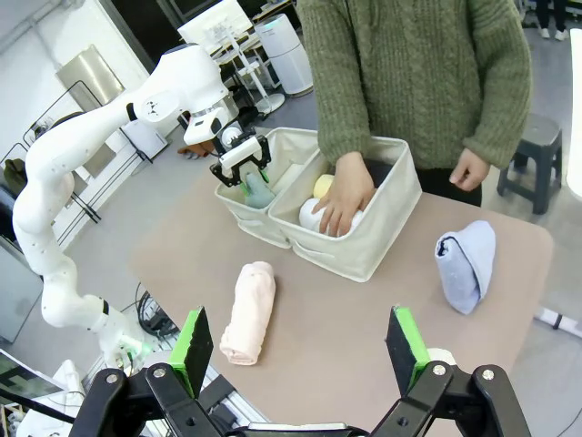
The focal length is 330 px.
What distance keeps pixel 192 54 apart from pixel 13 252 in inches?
161.12

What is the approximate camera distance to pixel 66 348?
240.3 centimetres

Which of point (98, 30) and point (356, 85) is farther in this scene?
point (98, 30)

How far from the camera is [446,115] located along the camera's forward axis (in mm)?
626

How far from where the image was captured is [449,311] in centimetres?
53.9

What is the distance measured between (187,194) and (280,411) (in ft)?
2.886

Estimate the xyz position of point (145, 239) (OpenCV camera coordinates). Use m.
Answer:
(-0.538, 0.049, 1.137)

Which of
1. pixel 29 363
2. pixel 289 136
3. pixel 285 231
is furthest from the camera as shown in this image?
pixel 29 363

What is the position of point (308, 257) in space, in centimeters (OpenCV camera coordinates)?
(3.7, 6.8, 73.4)

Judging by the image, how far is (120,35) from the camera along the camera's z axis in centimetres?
339.9

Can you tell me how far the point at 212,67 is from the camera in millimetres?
554

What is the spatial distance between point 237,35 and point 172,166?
1.631 m

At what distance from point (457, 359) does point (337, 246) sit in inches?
11.63

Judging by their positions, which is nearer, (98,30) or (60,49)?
(60,49)

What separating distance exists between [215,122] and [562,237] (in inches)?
68.28

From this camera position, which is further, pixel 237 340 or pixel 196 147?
pixel 196 147

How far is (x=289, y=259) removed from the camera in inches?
30.86

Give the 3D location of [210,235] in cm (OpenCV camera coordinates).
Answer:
(-24.7, 2.6, 98.0)

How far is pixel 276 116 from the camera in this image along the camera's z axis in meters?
3.296

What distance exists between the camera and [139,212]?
323.3 cm

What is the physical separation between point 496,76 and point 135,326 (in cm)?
123.2

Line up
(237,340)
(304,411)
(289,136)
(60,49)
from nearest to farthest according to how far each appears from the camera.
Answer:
(304,411), (237,340), (289,136), (60,49)

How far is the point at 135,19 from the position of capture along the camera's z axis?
3338mm
